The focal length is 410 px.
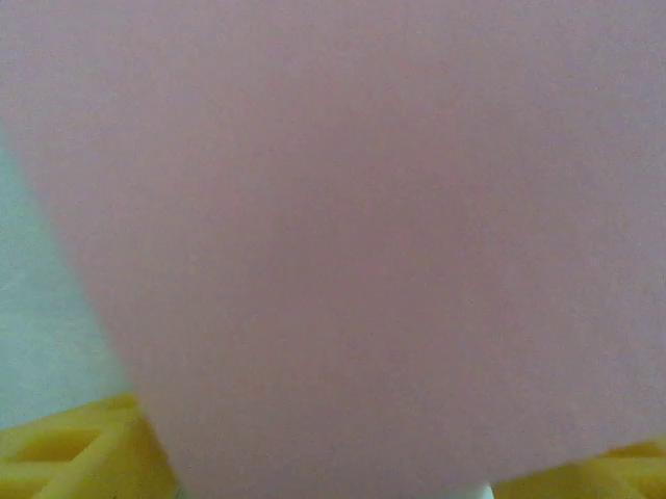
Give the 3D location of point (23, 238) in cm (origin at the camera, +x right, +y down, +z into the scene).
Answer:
(-7.4, -0.3, 9.8)

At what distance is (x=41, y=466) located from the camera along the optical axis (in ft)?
0.19

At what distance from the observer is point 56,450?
0.233 feet

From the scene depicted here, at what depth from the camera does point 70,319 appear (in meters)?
0.10

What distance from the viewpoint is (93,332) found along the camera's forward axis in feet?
0.32

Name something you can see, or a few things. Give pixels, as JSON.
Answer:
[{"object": "pink card", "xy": [343, 230]}]

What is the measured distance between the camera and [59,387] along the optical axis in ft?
0.31

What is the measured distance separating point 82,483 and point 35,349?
52mm

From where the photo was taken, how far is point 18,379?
0.09 meters

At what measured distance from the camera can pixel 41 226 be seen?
99mm

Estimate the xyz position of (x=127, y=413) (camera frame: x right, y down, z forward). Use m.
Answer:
(-0.037, 0.030, 0.075)

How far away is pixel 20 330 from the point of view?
0.10m
